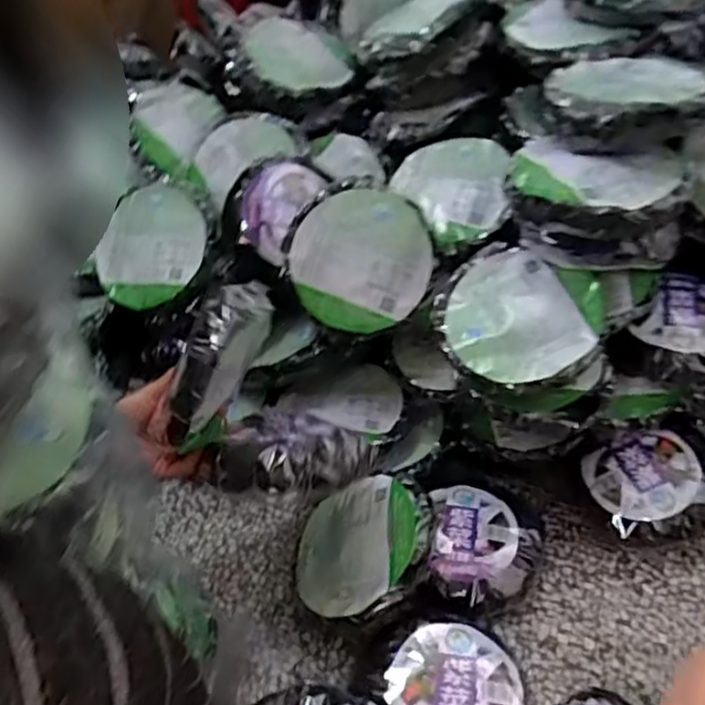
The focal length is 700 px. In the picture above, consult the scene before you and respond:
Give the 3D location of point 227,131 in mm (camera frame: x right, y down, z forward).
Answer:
(-161, -285, 908)

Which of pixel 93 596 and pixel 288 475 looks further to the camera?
pixel 288 475

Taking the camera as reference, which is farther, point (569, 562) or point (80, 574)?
point (569, 562)

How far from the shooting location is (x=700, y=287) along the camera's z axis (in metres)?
0.74

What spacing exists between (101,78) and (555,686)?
0.84 metres

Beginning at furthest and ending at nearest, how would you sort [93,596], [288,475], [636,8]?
[636,8] > [288,475] > [93,596]

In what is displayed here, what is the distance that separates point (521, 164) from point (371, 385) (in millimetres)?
328

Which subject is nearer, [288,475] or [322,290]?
[288,475]

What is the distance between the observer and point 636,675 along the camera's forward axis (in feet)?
2.22

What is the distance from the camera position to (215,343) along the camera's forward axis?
0.57 meters

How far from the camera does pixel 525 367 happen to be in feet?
2.20

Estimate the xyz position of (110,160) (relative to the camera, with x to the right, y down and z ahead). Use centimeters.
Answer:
(-30.5, -24.2, 88.5)

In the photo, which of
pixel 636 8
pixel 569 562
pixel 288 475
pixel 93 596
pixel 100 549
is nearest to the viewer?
pixel 93 596

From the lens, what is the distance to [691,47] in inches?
33.74

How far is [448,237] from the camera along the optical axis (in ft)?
2.50

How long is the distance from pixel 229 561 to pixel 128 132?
0.54 metres

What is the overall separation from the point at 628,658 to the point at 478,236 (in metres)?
0.45

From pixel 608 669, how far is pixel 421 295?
0.41m

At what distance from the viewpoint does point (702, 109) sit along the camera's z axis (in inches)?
23.99

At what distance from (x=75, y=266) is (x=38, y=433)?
0.53 m

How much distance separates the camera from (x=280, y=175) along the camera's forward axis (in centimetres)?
78.6

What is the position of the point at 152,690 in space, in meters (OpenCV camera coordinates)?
(-0.078, 0.132, 0.275)

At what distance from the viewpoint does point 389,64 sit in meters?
0.82
